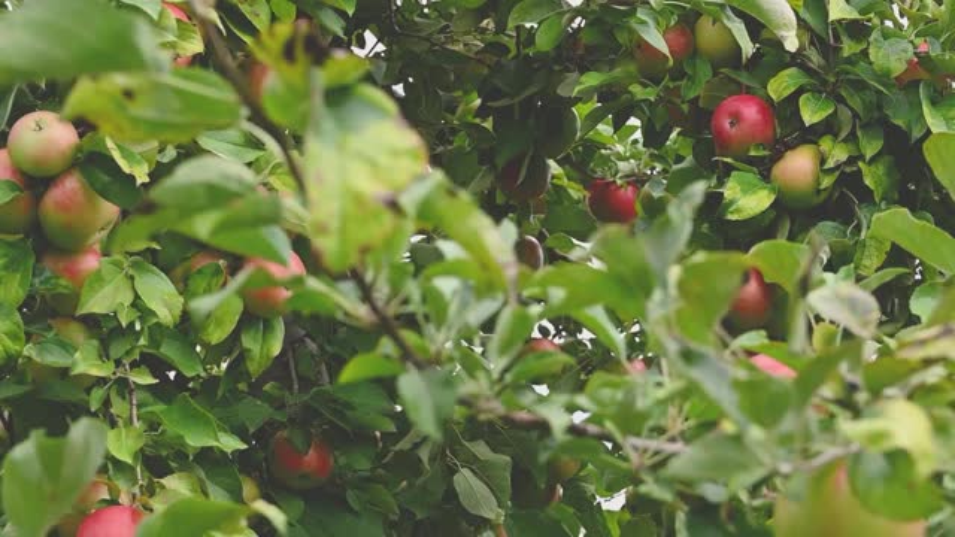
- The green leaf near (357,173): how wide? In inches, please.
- 2.0 in
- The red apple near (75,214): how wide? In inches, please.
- 2.8 in
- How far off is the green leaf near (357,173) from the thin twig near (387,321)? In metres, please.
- 0.141 m
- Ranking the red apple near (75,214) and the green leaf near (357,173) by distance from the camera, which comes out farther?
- the red apple
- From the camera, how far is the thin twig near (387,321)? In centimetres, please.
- 110.7 cm
